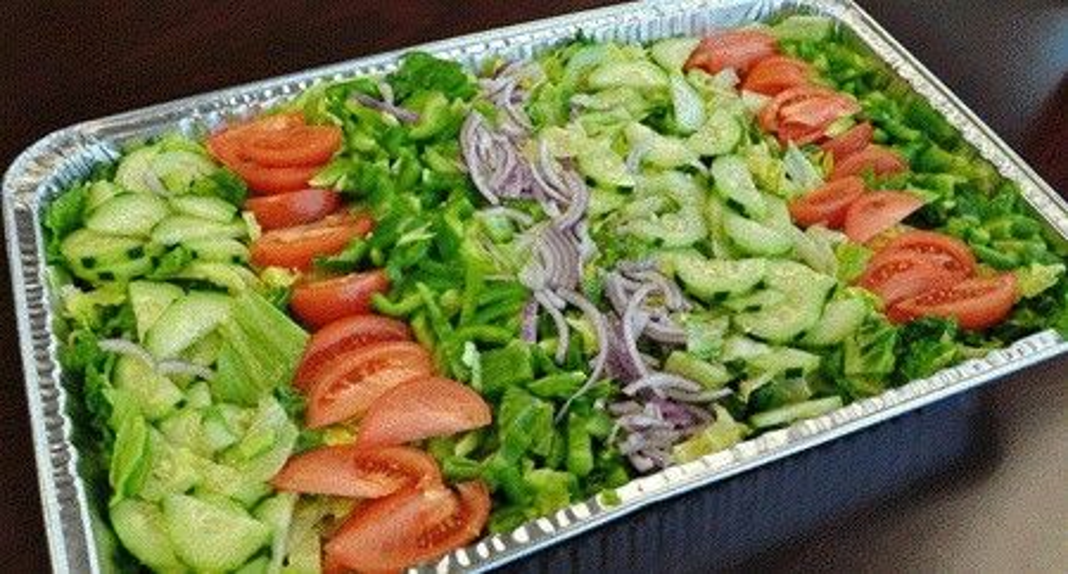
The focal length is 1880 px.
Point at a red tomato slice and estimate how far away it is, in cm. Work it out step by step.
Location: (357, 470)
Opposite edges: (271, 480), (437, 468)
Span in pixels = √((437 - 271)² + (480 - 468)²) = 166 px
Physical span ≈ 7.3 cm
Depth = focal length · physical span / span in pixels = 1880 · 7.3 / 166 = 82.7 cm
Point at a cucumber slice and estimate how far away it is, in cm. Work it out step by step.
Location: (791, 307)
Opposite edges: (755, 335), (819, 273)
Span in pixels = √((819 - 755)² + (335 - 273)²) = 89 px
Physical span ≈ 4.3 cm
Depth = focal length · physical span / span in pixels = 1880 · 4.3 / 89 = 90.8 cm
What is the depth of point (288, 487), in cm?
81.5
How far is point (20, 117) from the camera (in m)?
1.052
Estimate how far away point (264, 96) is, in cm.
102.2
